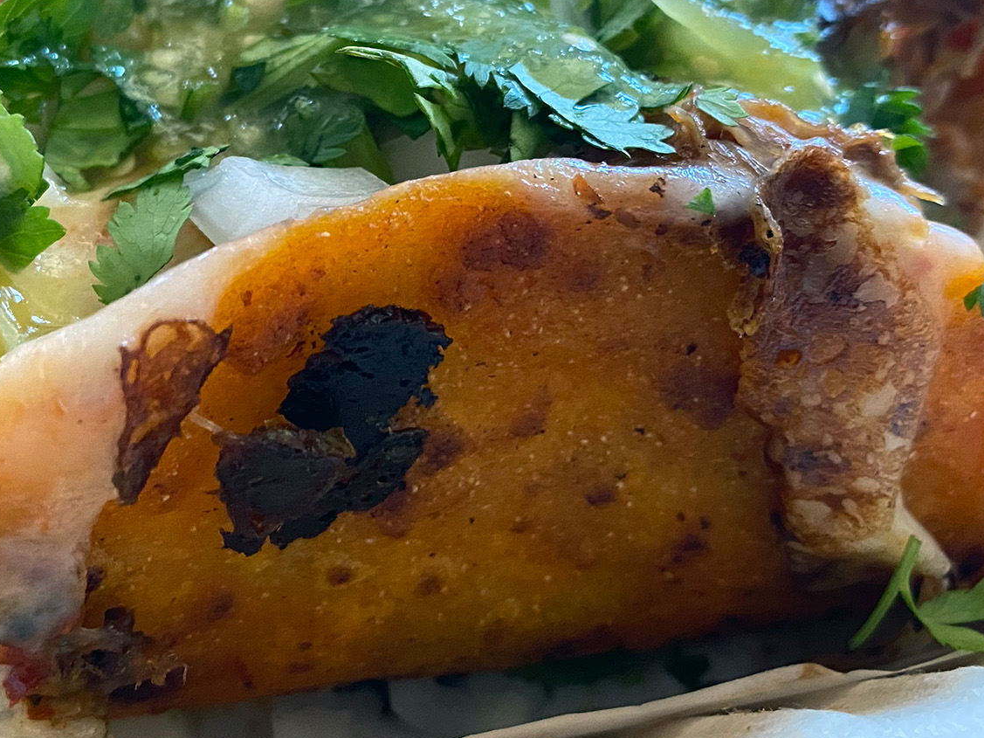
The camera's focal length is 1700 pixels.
(1) Let me know the depth of the diced white onion at (268, 194).
Solution: 124 millimetres
(2) please estimate depth for the point at (419, 269)
Solution: 119 millimetres
(3) What's the depth of the point at (727, 545) in this frame?
Solution: 139 millimetres
(4) How far does the point at (701, 502) lie from the point of view of this shot?
Solution: 136 millimetres
(5) What's the depth of the point at (85, 40) in this frame?
Solution: 139 millimetres
